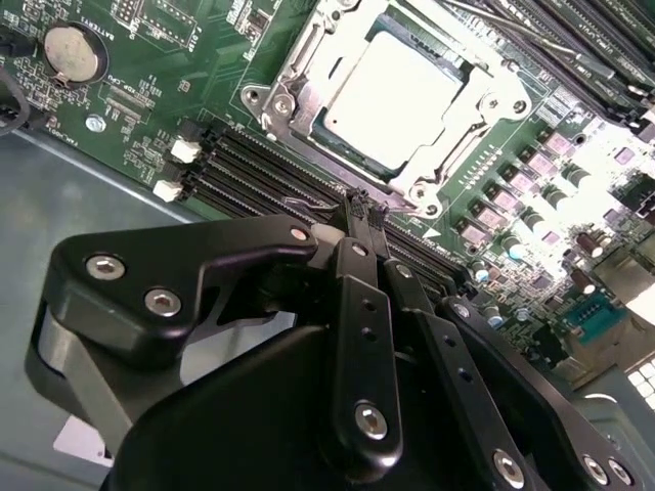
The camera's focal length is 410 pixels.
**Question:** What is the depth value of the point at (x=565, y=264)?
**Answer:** 20.3 centimetres

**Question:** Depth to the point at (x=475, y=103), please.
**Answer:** 15.8 centimetres

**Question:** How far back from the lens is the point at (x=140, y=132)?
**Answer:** 17.5 centimetres

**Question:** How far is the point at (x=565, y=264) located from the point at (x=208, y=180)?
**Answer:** 17.9 centimetres

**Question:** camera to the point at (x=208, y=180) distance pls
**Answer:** 18.0 centimetres

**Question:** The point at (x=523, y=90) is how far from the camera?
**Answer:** 16.0 centimetres

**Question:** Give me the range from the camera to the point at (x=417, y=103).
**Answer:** 15.8 centimetres

